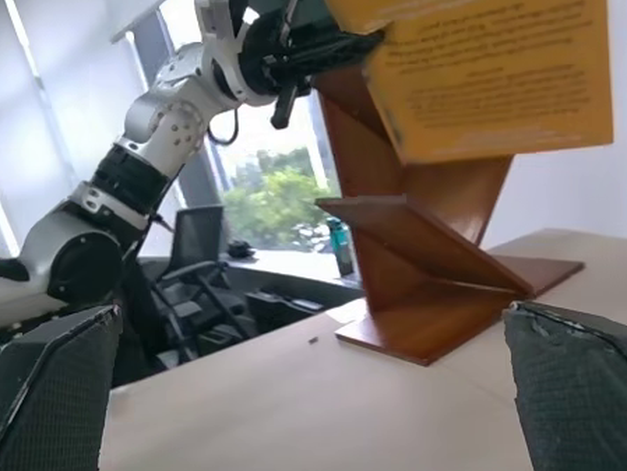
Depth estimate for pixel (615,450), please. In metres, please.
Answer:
0.071m.
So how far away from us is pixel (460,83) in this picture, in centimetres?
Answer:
42.2cm.
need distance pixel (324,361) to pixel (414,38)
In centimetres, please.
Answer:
37.4cm.
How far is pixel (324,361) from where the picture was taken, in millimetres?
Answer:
641mm.
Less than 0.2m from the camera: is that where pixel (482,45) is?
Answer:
Nope.
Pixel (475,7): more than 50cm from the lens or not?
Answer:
Nope.
